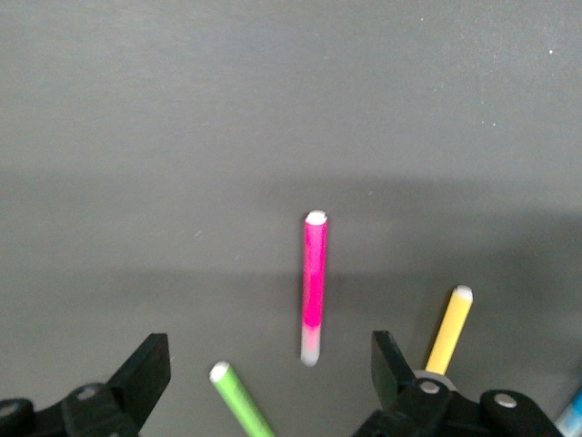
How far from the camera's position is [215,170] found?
0.262 m

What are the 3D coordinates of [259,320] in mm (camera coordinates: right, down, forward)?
(-29, 84, 303)

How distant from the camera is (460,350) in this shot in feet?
1.052

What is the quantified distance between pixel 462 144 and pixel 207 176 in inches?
7.55

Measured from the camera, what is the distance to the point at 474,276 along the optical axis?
0.297 meters

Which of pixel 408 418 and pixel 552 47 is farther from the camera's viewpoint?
pixel 552 47

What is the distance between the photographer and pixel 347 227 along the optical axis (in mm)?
280

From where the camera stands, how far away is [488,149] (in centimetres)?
26.4

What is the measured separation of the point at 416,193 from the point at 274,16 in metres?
0.162

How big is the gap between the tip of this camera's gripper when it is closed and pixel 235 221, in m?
0.132

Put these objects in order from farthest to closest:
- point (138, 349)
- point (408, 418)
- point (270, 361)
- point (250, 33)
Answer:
1. point (270, 361)
2. point (250, 33)
3. point (138, 349)
4. point (408, 418)

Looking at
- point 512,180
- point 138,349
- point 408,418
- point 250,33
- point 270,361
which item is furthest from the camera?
point 270,361

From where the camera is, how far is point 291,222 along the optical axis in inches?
10.90

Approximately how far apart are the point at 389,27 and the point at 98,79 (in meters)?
0.201

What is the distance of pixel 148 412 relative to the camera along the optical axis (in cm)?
13.1

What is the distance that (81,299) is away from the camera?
0.291 metres

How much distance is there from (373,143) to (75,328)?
290mm

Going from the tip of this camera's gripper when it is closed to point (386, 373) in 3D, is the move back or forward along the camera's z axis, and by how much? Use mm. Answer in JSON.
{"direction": "back", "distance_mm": 38}

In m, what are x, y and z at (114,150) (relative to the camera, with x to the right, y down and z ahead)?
(-0.131, -0.052, 0.254)

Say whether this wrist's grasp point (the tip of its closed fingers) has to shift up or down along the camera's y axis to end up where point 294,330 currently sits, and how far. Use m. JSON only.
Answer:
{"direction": "down", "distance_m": 0.033}

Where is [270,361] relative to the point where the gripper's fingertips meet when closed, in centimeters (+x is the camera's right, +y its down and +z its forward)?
(-1.1, 6.4, 15.3)

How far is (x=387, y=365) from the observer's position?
0.123 metres

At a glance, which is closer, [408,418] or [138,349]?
[408,418]

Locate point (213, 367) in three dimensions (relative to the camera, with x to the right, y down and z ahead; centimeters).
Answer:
(-7.3, 13.1, 31.6)

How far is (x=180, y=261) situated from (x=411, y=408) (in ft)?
0.742

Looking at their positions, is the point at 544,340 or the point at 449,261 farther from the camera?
the point at 544,340

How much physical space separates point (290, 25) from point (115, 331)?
0.918 ft
